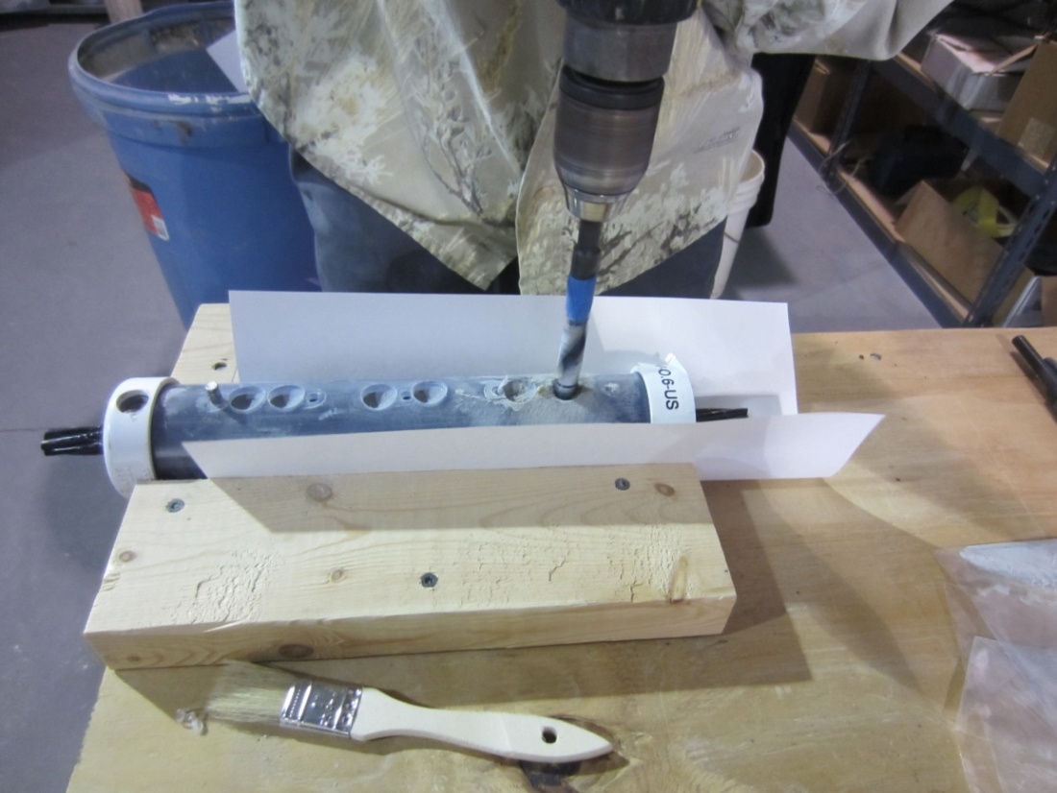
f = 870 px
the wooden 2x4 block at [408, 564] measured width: 9 centimetres
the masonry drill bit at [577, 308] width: 1 centimetre
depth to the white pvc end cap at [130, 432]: 46 centimetres
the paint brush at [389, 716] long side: 19 centimetres
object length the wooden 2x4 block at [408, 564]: 31 centimetres
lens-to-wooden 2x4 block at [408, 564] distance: 43 centimetres
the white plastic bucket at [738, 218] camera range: 104 centimetres
